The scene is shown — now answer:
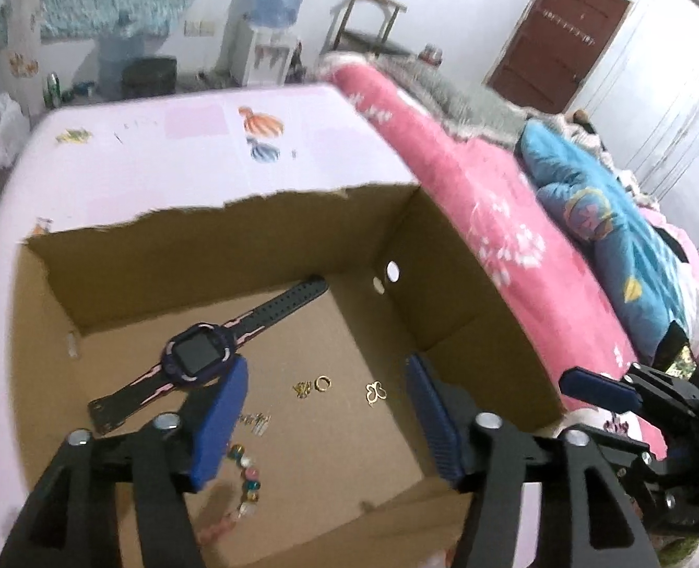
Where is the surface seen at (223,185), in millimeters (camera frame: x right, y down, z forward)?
(-144, -115, 339)

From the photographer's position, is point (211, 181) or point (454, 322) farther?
point (211, 181)

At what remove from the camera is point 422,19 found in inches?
63.81

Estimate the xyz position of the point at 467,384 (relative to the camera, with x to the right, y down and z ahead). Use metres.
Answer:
(0.101, 0.085, 0.251)

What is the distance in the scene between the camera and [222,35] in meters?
1.28

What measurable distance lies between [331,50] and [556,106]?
1822mm

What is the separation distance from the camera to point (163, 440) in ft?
0.20

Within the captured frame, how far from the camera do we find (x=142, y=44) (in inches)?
39.29

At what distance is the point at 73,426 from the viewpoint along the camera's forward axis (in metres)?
0.12

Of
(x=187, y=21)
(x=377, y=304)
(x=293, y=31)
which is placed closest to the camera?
(x=377, y=304)

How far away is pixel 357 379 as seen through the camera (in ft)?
0.86

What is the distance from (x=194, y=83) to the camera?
1332 millimetres

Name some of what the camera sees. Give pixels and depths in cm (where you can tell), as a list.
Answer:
- gold ring (322, 384)
- open cardboard box (452, 282): 24.9 cm
- chair (368, 21): 152.9 cm
- pink blanket (483, 193): 45.8 cm
- bead bracelet (248, 475)
- water dispenser (269, 47)

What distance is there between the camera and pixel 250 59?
1.31 metres

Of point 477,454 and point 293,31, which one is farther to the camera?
point 293,31

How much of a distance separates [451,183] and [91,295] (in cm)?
46.1

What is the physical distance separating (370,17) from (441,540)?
2281 mm

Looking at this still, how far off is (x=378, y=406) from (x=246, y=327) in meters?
0.13
